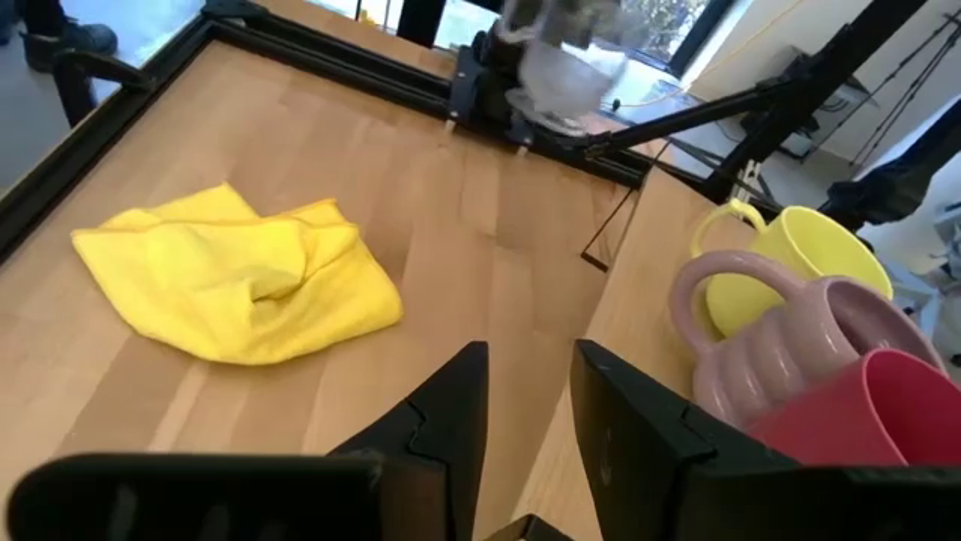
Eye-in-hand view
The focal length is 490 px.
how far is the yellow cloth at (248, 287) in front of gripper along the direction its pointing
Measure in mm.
228 mm more.
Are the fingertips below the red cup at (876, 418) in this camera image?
No.
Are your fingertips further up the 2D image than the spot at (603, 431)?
Yes.
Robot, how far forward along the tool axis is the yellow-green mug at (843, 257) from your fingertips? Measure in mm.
It's 239 mm.
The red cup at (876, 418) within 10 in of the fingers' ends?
yes
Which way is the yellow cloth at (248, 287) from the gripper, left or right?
Confirmed: left.
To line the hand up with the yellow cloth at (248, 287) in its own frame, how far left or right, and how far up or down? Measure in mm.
Move 182 mm left and 73 mm down.
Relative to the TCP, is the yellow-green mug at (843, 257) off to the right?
yes
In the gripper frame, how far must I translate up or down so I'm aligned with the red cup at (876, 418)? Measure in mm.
Move the gripper 49 mm down.
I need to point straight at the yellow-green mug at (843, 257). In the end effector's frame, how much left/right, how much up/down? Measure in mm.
You'd move 250 mm right and 52 mm down.
